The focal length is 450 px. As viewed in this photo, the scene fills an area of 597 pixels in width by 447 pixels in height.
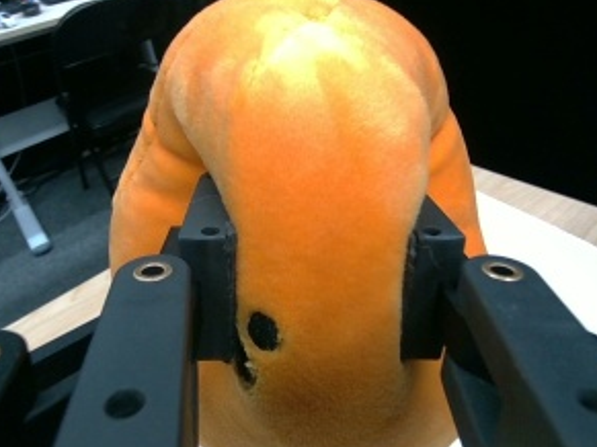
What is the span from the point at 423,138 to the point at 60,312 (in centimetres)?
46.6

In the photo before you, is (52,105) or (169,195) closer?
(169,195)

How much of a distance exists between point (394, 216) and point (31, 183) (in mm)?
2237

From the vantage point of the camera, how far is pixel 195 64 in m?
0.09

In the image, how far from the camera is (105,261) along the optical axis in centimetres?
154.9

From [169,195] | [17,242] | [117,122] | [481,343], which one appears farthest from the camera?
[17,242]

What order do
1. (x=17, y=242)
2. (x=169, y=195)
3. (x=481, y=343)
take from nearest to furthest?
1. (x=481, y=343)
2. (x=169, y=195)
3. (x=17, y=242)

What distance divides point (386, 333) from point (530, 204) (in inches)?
19.27

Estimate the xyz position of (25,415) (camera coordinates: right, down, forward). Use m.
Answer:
(-0.038, 0.027, 0.060)

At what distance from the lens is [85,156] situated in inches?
84.25

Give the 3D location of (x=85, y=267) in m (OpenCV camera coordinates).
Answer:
(-0.755, 0.156, 1.534)

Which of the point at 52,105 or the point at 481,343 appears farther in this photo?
the point at 52,105

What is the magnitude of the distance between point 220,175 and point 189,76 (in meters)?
0.02

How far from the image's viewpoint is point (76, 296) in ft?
1.52

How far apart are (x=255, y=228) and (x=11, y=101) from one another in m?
2.18

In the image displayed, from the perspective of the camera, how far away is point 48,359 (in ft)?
0.22

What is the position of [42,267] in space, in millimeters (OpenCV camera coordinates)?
(-926, 159, 1555)

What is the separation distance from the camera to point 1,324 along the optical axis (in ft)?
4.46

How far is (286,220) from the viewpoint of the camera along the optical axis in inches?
3.11

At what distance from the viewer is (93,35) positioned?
1.33m

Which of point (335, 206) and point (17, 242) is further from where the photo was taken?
point (17, 242)

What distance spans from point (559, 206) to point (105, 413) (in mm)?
547

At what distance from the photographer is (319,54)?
0.260ft
